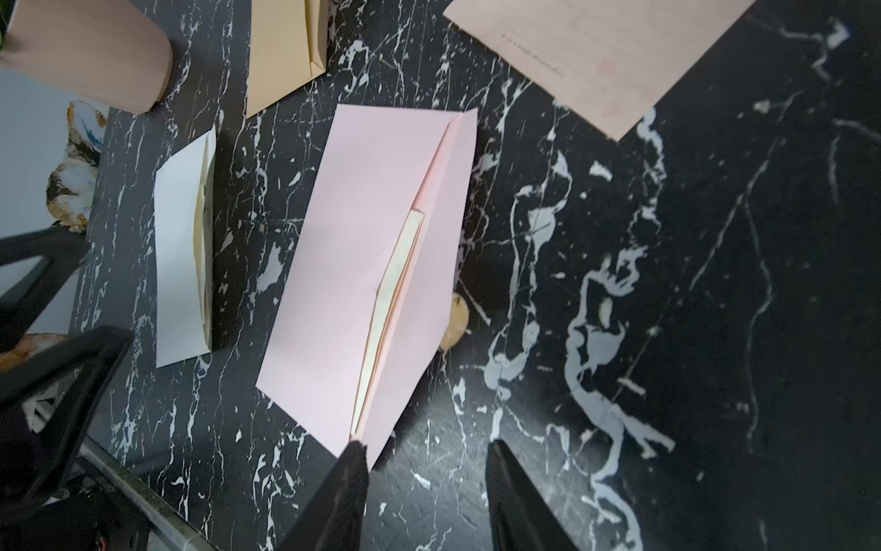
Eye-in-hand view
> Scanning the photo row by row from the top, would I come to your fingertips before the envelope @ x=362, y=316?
No.
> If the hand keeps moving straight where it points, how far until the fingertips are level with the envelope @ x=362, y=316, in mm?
Roughly 113 millimeters.
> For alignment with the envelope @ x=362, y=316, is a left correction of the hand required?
Yes
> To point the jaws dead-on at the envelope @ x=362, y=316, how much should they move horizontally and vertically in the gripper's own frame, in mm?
Left by 45 millimeters, down by 27 millimeters.
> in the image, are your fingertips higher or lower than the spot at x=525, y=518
Higher.
